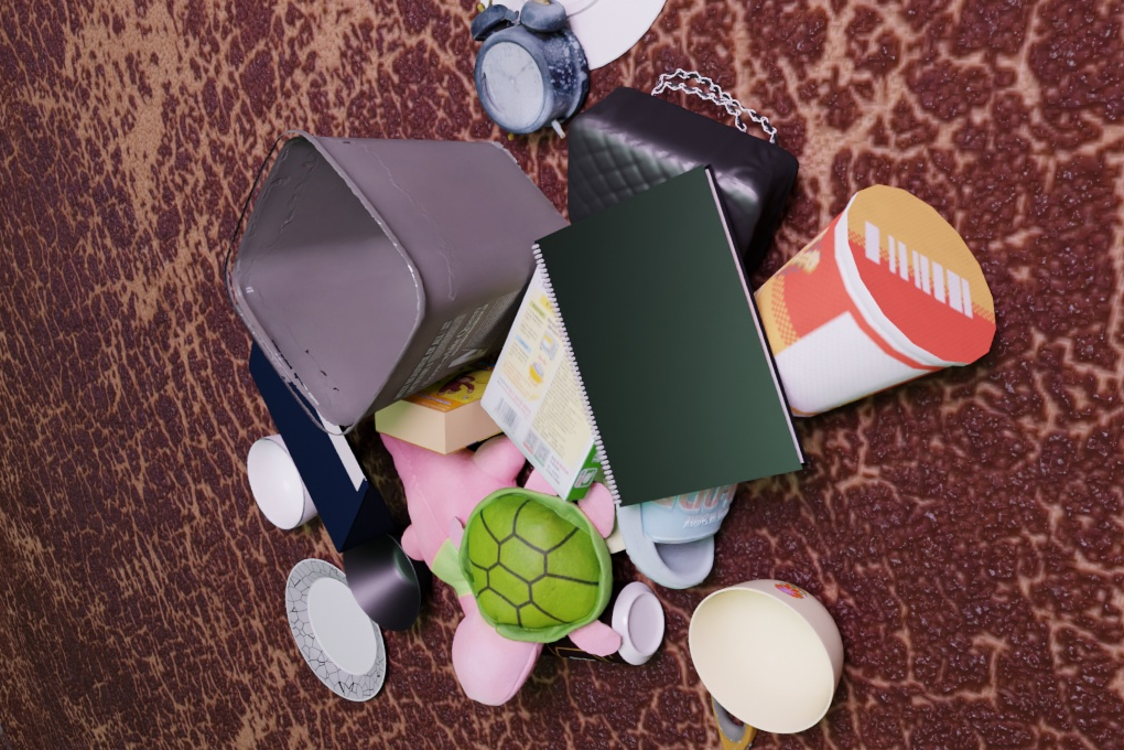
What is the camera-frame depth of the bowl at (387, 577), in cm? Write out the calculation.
Opposite edges: (365, 543), (408, 629)
Physical span parallel to the image plane ≈ 10.7 cm
Apparent span = √((408 - 365)² + (629 - 543)²) = 96 px
Focal length ≈ 1010 px
Depth = focal length × physical span / apparent span = 1010 × 10.7 / 96 = 112.6 cm
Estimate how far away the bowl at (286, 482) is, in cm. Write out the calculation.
Opposite edges: (255, 441), (297, 527)
Physical span parallel to the image plane ≈ 11.4 cm
Apparent span = √((297 - 255)² + (527 - 441)²) = 96 px
Depth = focal length × physical span / apparent span = 1010 × 11.4 / 96 = 119.9 cm
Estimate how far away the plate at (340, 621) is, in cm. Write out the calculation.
Opposite edges: (293, 566), (376, 695)
Physical span parallel to the image plane ≈ 19.2 cm
Apparent span = √((376 - 293)² + (695 - 566)²) = 153 px
Depth = focal length × physical span / apparent span = 1010 × 19.2 / 153 = 126.7 cm
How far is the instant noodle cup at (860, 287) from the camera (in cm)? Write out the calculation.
Opposite edges: (764, 331), (978, 261)
Physical span parallel to the image plane ≈ 14.9 cm
Apparent span = √((978 - 764)² + (331 - 261)²) = 225 px
Depth = focal length × physical span / apparent span = 1010 × 14.9 / 225 = 66.9 cm
